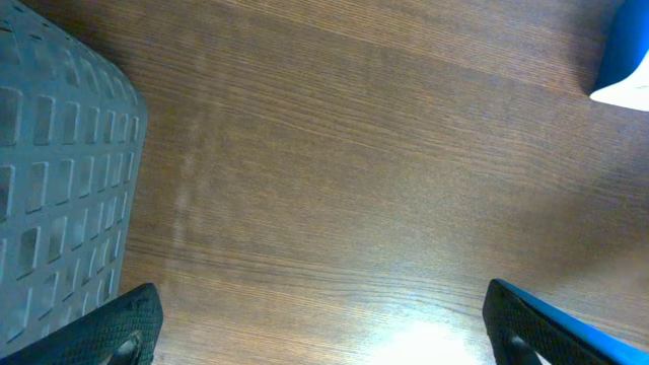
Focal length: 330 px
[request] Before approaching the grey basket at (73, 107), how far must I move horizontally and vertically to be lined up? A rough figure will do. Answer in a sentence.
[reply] Move 6 inches left and 1 inch up to align with the grey basket at (73, 107).
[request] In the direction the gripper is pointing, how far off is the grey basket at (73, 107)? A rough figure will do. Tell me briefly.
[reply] 5 inches from the fingertips.
